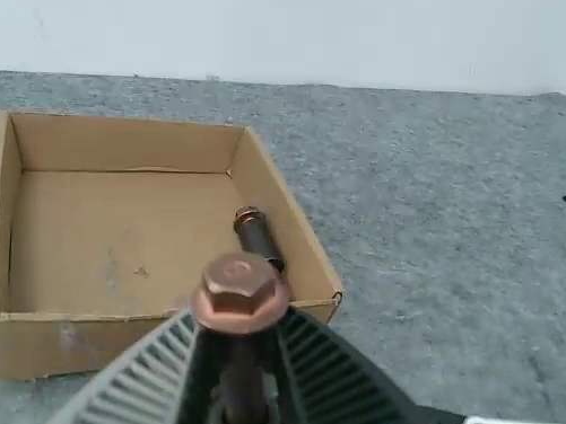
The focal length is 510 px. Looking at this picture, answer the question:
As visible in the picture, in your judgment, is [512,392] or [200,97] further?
[200,97]

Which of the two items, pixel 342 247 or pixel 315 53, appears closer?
pixel 342 247

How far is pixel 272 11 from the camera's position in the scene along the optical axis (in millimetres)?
599

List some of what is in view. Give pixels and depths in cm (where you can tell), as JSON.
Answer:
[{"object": "box", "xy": [84, 342]}, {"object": "bolt", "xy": [242, 292], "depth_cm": 10.8}]

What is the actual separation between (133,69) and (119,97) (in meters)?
0.061

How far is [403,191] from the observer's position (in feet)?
1.689

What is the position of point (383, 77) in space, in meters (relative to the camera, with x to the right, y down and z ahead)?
(0.137, -0.183, 0.700)

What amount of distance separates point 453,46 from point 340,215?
14.65 inches

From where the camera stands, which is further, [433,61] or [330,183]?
[433,61]

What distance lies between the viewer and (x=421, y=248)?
447mm

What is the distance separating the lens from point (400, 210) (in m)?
0.488

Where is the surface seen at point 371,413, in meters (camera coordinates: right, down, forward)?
(0.015, 0.034, 0.085)

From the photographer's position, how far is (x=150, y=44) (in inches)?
23.10

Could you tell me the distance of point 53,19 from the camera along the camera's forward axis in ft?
1.776

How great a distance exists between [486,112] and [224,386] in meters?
0.662

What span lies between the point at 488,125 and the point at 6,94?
1.842ft

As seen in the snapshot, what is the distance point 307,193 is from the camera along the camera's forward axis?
48.3 centimetres

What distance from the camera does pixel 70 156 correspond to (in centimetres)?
41.9
